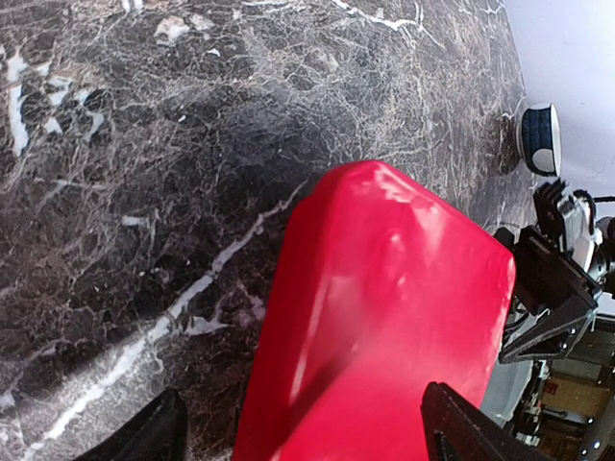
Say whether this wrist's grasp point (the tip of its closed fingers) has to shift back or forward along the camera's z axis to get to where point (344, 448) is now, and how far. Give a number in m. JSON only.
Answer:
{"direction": "forward", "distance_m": 0.018}

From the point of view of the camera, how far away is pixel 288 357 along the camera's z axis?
100 millimetres

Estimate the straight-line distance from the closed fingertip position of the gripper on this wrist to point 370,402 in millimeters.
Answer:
37

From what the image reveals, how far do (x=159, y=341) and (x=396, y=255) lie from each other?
10.2cm

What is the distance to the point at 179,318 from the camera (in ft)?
0.429

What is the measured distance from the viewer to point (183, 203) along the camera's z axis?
0.422ft

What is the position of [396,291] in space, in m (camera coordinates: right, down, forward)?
(0.037, 0.023, 0.121)

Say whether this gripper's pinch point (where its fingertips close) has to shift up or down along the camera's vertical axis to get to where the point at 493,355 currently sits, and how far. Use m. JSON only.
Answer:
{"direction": "down", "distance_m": 0.025}

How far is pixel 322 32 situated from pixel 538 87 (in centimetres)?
57.6

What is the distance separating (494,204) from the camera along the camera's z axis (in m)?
0.350

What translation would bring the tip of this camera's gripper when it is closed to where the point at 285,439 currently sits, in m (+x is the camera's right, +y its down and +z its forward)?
(-0.007, 0.016, 0.004)

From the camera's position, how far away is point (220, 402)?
0.145 metres

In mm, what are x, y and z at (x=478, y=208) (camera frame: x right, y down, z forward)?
(189, -24, 314)

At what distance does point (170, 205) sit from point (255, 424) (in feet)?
0.296

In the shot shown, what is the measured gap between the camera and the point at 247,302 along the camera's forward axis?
0.152m

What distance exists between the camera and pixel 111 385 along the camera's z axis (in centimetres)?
11.2

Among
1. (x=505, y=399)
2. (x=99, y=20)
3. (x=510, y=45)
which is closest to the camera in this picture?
(x=99, y=20)

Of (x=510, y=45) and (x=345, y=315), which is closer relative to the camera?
(x=345, y=315)

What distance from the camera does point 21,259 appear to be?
0.089m

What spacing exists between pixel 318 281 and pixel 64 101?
0.113 metres

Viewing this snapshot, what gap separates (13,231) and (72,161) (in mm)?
34

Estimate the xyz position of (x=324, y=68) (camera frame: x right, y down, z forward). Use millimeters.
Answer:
(14, -91, 169)

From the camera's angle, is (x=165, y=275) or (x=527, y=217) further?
(x=527, y=217)

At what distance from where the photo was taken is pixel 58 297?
0.099m

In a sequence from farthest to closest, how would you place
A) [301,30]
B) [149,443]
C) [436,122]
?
1. [436,122]
2. [301,30]
3. [149,443]

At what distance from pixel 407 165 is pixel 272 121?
116 mm

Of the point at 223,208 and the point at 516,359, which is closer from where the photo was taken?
the point at 223,208
